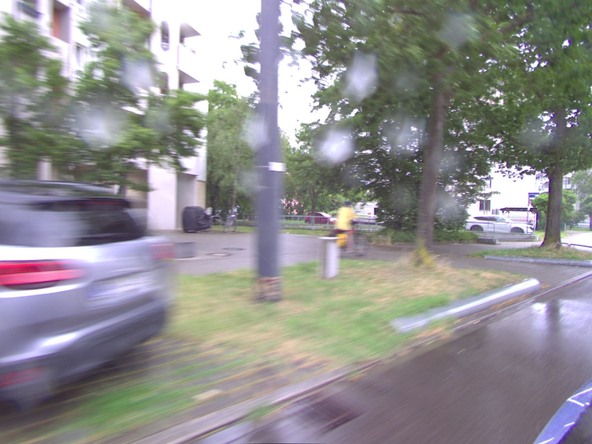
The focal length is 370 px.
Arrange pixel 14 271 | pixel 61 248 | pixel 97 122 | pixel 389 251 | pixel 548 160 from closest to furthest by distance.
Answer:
pixel 14 271 → pixel 61 248 → pixel 97 122 → pixel 389 251 → pixel 548 160

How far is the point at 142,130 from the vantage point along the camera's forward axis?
878cm

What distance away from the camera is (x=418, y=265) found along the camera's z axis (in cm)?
789

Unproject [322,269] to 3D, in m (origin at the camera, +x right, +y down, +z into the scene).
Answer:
(0.53, 0.89, 7.27)

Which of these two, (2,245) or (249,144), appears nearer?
(2,245)

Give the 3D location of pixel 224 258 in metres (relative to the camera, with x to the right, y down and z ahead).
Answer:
(-1.94, 0.94, 9.91)

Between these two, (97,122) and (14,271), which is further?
(97,122)

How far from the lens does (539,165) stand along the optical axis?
16.6 m

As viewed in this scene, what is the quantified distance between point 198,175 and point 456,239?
16.4 meters

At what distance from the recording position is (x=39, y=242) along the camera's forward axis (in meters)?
2.40

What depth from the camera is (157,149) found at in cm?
992

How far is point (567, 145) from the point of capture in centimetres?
1447

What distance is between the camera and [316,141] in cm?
1729

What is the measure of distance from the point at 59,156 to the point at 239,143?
45.0 ft

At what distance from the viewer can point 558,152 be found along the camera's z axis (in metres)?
14.4

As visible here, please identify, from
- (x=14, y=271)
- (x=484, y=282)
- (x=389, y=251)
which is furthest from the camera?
(x=389, y=251)

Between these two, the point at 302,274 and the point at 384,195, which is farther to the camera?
the point at 384,195

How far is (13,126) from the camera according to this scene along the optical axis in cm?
1002

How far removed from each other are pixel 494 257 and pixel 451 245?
11.8ft

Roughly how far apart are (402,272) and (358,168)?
10.5m

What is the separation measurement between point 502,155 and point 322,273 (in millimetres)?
11326

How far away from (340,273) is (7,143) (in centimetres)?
1022

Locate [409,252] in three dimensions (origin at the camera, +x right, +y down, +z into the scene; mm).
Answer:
(2418, 620, 7890)
